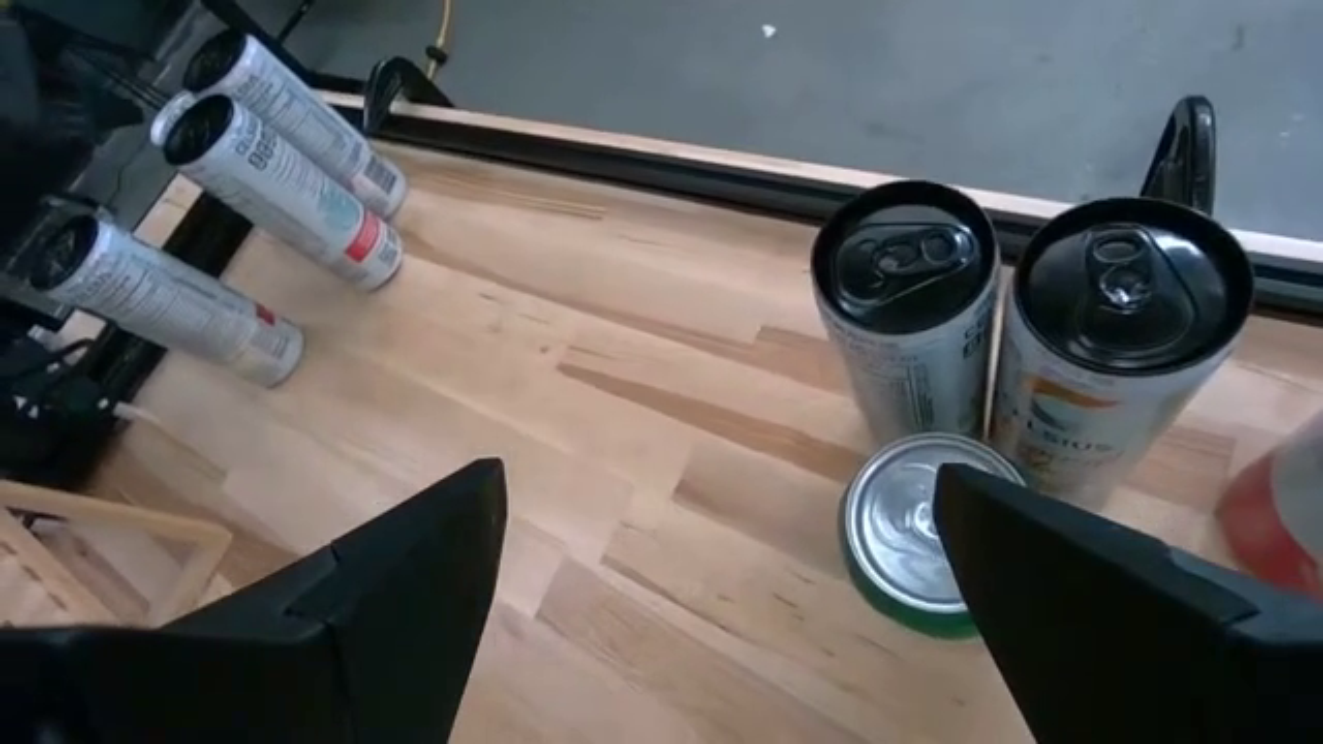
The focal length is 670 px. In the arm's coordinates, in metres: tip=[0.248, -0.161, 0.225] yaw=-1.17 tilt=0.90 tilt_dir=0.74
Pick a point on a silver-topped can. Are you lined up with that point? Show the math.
Silver-topped can: at (898, 565)
Where the gripper would land if lowered straight down: (857, 594)
Gap right in the image ≈ 0.014 m
Gap up in the image ≈ 0.006 m
Image right, in the arm's axes = (cos(yaw), sin(yaw)) = (cos(-1.17), sin(-1.17)) = (0.390, -0.921)
Image up, in the arm's axes = (-sin(yaw), cos(yaw)) = (0.921, 0.390)
Move = gap right × image right + gap up × image up = 0.014 × (0.390, -0.921) + 0.006 × (0.921, 0.390) = (0.011, -0.011) m
Goal = tip + move = (0.248, -0.161) + (0.011, -0.011) = (0.259, -0.172) m
Distance to move = √(0.011² + (-0.011)²) = 0.016 m
Lined up (within 0.02 m)? 0.016 < 0.02, so yes
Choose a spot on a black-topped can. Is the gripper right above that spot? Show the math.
Black-topped can: at (906, 240)
Where the gripper would land if lowered straight down: (857, 594)
Gap right in the image ≈ 0.033 m
Gap up in the image ≈ 0.097 m
Image right, in the arm's axes = (cos(yaw), sin(yaw)) = (cos(-1.17), sin(-1.17)) = (0.390, -0.921)
Image up, in the arm's axes = (-sin(yaw), cos(yaw)) = (0.921, 0.390)
Move = gap right × image right + gap up × image up = 0.033 × (0.390, -0.921) + 0.097 × (0.921, 0.390) = (0.102, 0.007) m
Goal = tip + move = (0.248, -0.161) + (0.102, 0.007) = (0.350, -0.154) m
Distance to move = √(0.102² + 0.007²) = 0.102 m
Lined up (within 0.02 m)? 0.102 ≥ 0.02, so no
